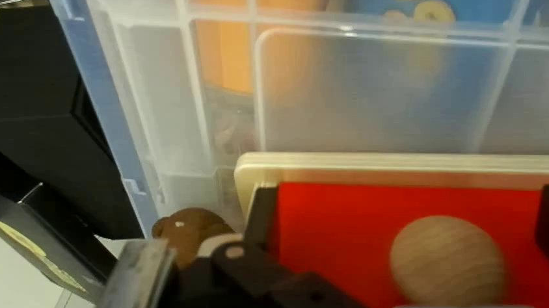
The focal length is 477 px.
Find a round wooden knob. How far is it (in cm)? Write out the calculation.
Position in the image: (449, 261)
Edges: (389, 261), (503, 261)
Span in pixels = 503 - 389 = 114 px
Real span: about 3.7 cm
Depth = focal length * real span / span in pixels = 477 * 3.7 / 114 = 15.5 cm
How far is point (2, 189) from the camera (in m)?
0.31
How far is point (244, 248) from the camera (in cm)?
11.4
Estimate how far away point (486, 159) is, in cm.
18.1
